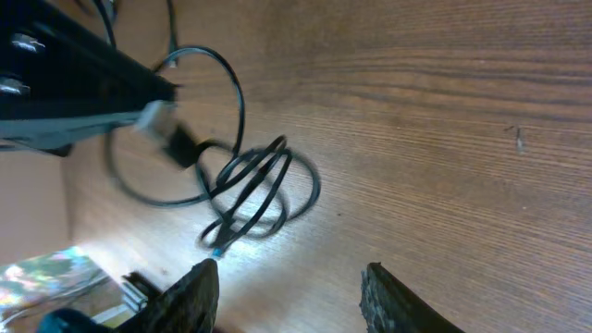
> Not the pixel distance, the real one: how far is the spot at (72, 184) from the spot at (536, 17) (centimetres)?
Just about 84.9 centimetres.
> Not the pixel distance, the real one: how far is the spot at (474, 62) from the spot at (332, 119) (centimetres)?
Just about 10.7 centimetres.
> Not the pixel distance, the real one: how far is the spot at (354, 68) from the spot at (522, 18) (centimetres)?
Just about 10.5 centimetres.
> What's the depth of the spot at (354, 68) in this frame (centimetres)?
About 23.3 centimetres.
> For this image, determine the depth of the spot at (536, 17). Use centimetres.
About 16.5 centimetres.
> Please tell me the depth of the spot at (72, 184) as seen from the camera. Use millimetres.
695 millimetres, roughly.
